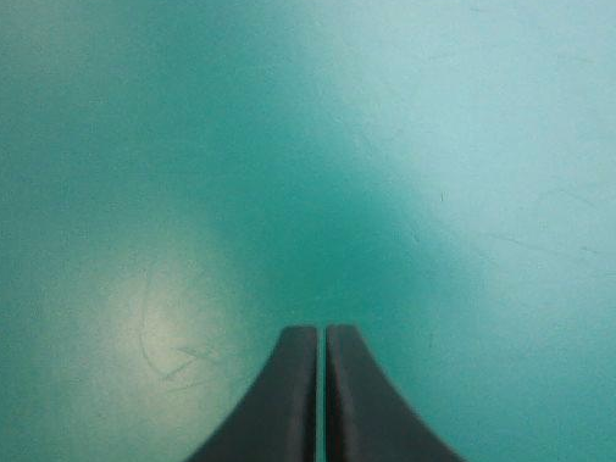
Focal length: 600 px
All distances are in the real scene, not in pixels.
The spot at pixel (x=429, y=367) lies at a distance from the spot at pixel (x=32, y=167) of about 19.0 cm.
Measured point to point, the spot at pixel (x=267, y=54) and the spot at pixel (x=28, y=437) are 19.7 cm apart.
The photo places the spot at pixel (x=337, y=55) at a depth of 24.7 cm.
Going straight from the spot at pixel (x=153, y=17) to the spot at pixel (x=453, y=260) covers 16.2 cm.
